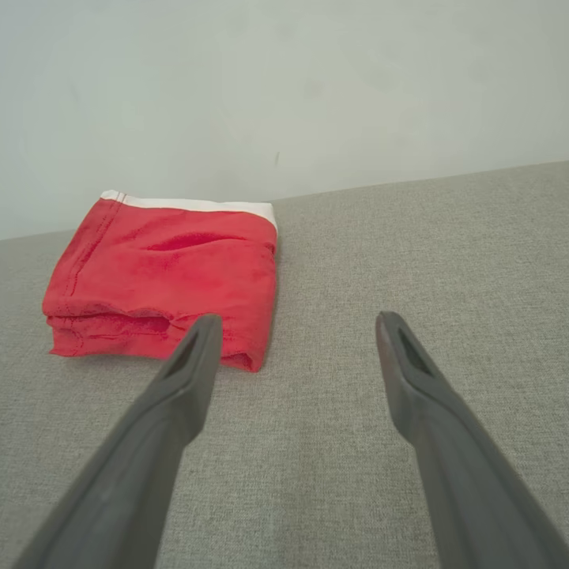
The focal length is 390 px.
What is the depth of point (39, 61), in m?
0.52
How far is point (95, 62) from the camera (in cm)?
51.8
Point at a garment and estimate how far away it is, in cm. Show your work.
Location: (169, 259)
Edge pixels: (55, 270), (274, 288)
Apparent size = sqrt((274 - 55)^2 + (288 - 270)^2) = 220 px
Real size: about 16.4 cm
Distance from the camera = focal length * real size / apparent size = 390 * 16.4 / 220 = 29.1 cm
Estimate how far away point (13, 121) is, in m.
0.58
